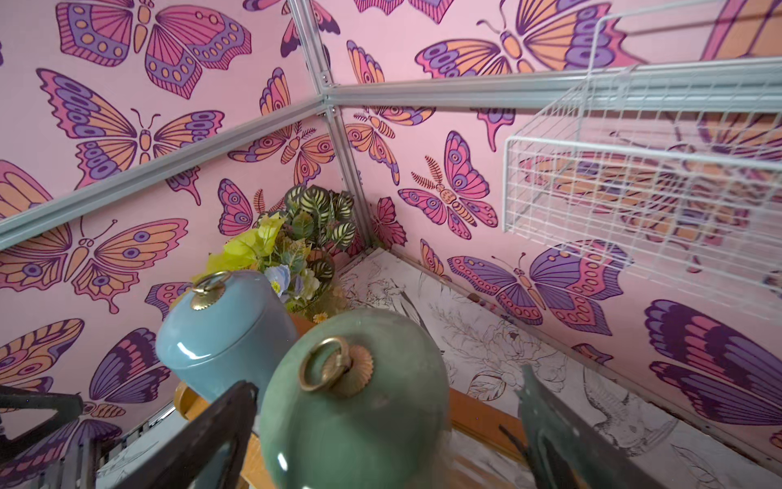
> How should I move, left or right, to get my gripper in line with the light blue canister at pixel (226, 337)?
left
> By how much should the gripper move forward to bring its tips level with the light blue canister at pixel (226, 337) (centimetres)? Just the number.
6
